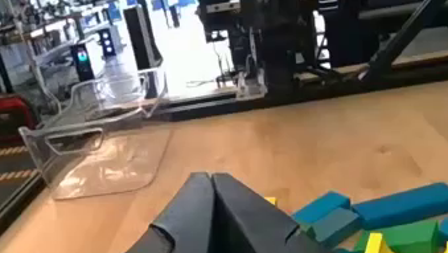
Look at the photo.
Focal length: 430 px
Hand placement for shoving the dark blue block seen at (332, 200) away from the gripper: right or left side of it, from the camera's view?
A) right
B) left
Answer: B) left
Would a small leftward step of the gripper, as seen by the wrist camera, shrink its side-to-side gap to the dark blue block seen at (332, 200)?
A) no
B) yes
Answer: A) no
